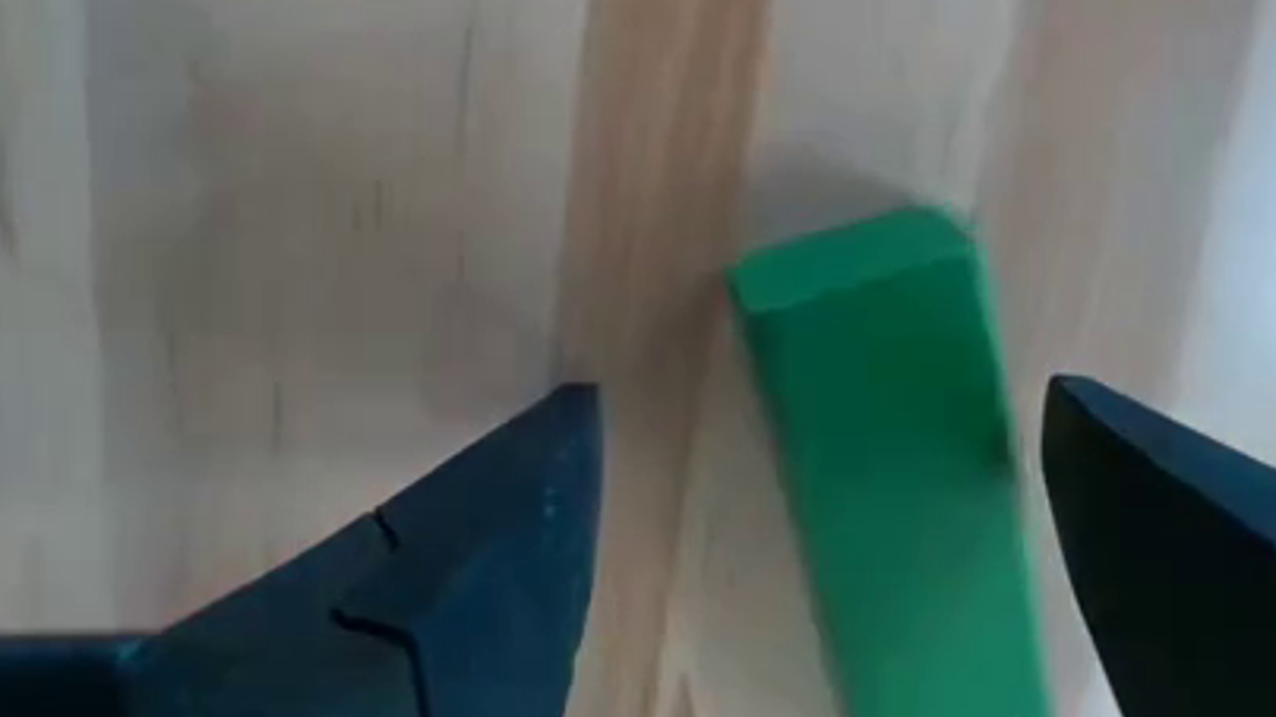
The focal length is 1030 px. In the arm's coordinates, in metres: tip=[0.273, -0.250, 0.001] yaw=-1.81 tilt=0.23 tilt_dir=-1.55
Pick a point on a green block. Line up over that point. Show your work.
Green block: at (892, 500)
Going straight down, the gripper lands at: (836, 416)
Error right in the picture ≈ 0.006 m
Error up in the picture ≈ -0.009 m
Picture right, in the arm's axes = (cos(yaw), sin(yaw)) = (cos(-1.81), sin(-1.81)) = (-0.237, -0.972)
Picture up, in the arm's axes = (-sin(yaw), cos(yaw)) = (0.972, -0.237)
Move = error right × picture right + error up × picture up = 0.006 × (-0.237, -0.972) + (-0.009) × (0.972, -0.237) = (-0.010, -0.004) m
Target = tip + move = (0.273, -0.250) + (-0.010, -0.004) = (0.263, -0.254) m
Distance to move = √((-0.010)² + (-0.004)²) = 0.011 m
Already lined up (within 0.02 m)? 0.011 < 0.02, so yes
